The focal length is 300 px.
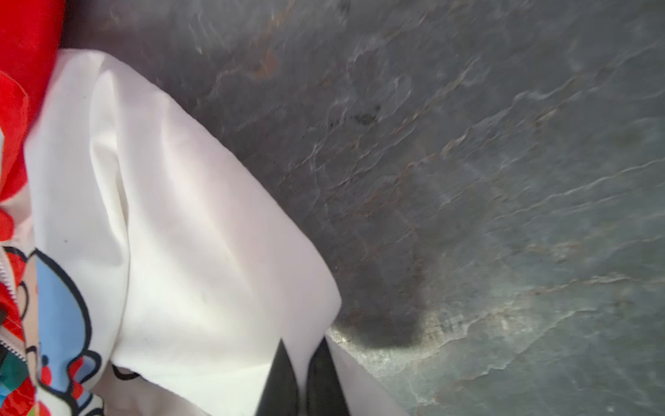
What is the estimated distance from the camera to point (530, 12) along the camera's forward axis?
13.5cm

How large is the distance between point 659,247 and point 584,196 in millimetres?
32

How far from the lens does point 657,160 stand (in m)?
0.14

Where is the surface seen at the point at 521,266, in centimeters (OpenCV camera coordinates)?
(8.8, 2.5, 15.8)

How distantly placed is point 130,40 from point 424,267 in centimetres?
23.1

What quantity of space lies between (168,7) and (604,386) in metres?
0.30

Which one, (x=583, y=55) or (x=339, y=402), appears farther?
(x=583, y=55)

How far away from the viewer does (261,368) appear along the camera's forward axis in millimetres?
108

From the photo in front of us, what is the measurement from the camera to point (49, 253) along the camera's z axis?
14.0 cm

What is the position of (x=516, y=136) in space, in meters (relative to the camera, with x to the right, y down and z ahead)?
(0.082, -0.031, 0.146)

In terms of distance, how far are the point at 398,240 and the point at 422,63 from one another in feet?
0.28

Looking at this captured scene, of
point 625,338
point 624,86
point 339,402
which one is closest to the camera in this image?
point 339,402

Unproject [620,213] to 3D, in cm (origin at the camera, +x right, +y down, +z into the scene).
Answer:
(12.1, 0.1, 14.4)

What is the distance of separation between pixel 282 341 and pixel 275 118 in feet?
0.39

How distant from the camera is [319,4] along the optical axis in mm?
153

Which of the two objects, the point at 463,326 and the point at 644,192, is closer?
the point at 644,192

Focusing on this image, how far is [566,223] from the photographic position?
150 mm

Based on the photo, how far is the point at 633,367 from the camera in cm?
15.6

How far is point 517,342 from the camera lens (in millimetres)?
166

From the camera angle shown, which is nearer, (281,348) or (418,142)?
(281,348)

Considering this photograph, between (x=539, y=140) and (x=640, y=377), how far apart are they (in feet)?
0.35

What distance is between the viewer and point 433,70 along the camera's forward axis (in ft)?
0.48

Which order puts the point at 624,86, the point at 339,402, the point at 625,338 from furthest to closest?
1. the point at 625,338
2. the point at 624,86
3. the point at 339,402
